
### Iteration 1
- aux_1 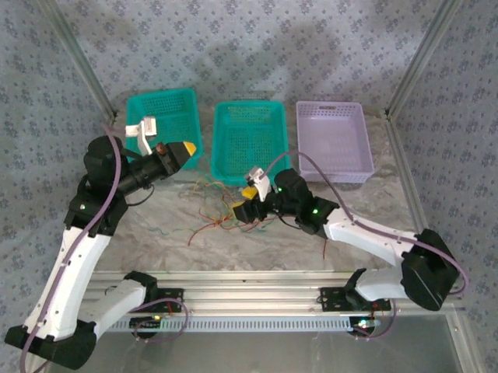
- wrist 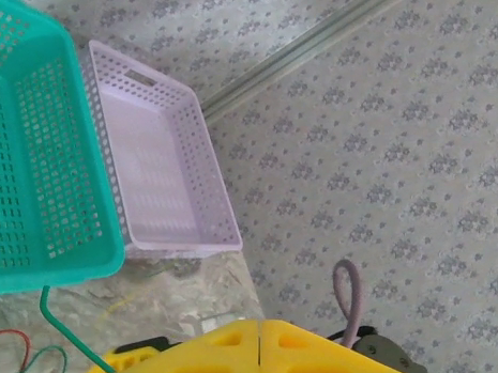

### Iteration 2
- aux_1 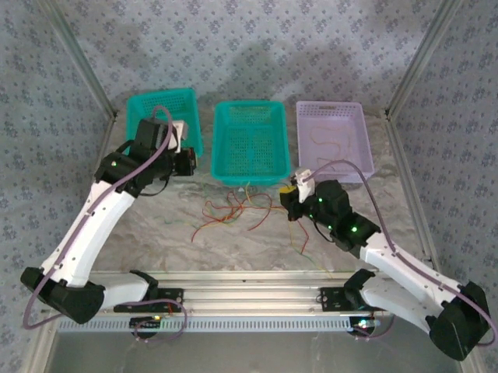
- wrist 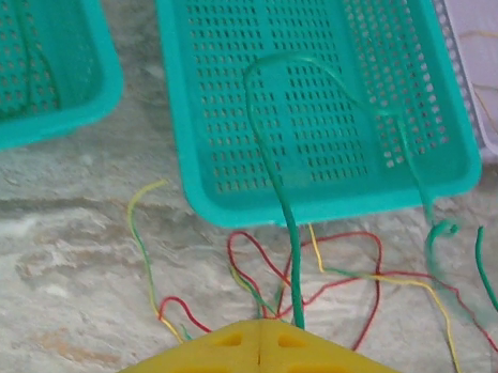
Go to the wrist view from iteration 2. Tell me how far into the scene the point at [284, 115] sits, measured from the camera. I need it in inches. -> 17.4 in, roughly.
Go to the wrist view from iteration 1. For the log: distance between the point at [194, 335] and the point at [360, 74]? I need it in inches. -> The distance is about 23.5 in.
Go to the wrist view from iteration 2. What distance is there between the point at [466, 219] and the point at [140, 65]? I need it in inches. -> They're about 15.5 in apart.
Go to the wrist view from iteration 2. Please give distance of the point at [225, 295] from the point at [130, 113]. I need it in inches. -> roughly 7.6 in
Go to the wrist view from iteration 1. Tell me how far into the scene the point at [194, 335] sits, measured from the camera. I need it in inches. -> Around 25.9 in.
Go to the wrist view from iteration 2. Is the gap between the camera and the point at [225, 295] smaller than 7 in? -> No.
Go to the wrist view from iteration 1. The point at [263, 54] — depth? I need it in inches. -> About 36.5 in from the camera.
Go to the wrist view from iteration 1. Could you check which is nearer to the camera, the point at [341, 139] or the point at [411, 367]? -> The point at [411, 367], I think.
